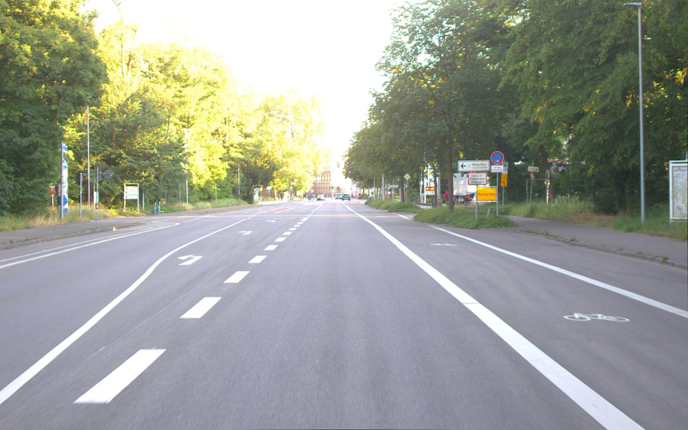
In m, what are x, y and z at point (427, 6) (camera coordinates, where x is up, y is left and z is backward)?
(10.05, -4.27, -61.02)

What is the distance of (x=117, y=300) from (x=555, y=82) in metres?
36.7

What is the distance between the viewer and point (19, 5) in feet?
210

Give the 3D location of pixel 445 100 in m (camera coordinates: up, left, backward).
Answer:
(5.78, -5.52, -65.05)

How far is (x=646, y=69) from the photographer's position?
48.2 meters

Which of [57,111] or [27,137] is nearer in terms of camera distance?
[27,137]

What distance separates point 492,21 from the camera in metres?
58.7

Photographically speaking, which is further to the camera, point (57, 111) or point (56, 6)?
point (57, 111)

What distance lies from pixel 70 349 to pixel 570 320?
6128 millimetres

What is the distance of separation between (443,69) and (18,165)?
73.3 ft

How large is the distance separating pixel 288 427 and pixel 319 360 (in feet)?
10.2

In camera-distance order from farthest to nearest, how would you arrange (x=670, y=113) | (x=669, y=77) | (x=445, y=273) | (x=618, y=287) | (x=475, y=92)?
(x=475, y=92)
(x=669, y=77)
(x=670, y=113)
(x=445, y=273)
(x=618, y=287)

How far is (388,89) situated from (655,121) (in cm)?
1806

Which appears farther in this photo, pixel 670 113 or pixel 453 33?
pixel 453 33

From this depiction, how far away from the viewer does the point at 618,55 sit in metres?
56.2

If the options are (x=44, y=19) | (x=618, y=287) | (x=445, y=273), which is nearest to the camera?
(x=618, y=287)

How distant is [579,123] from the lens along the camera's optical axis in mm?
56533

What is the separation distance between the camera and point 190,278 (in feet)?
69.7

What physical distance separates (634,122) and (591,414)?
44.3 m

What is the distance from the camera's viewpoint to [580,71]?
51.6 m

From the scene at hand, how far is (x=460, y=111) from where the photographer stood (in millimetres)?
61259

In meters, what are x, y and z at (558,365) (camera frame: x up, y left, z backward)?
(-1.36, -1.92, -10.88)

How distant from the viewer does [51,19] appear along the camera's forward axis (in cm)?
6406
